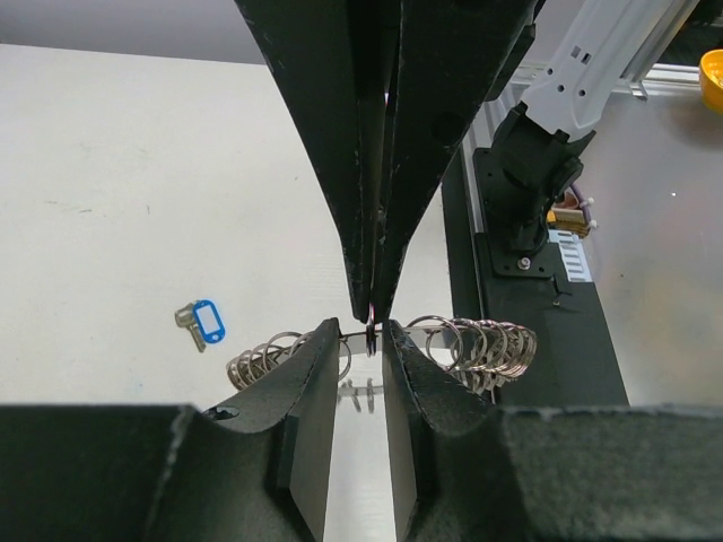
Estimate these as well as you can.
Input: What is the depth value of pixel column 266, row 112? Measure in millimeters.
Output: 606
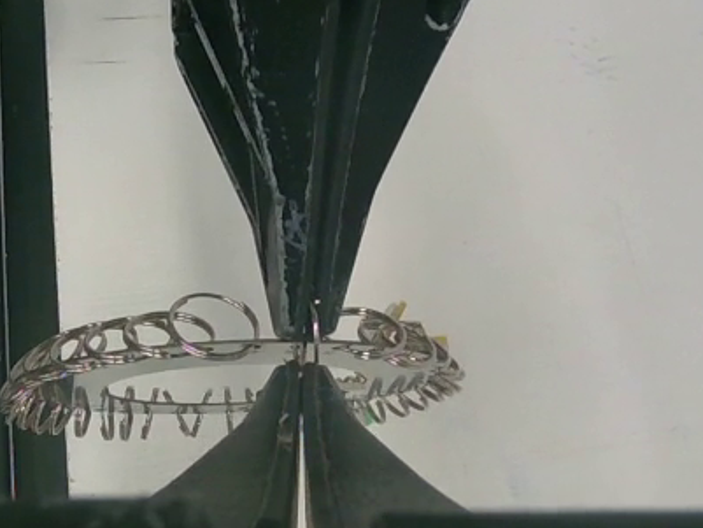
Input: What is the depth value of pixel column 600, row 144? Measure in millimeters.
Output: 603
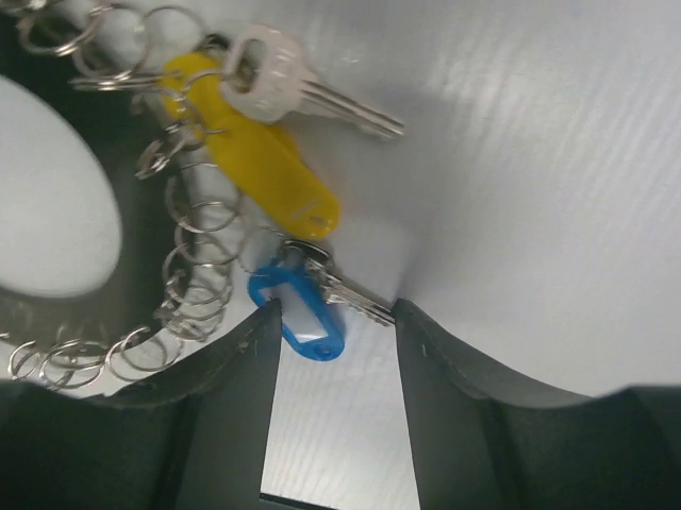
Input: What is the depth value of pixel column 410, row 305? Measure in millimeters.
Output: 136
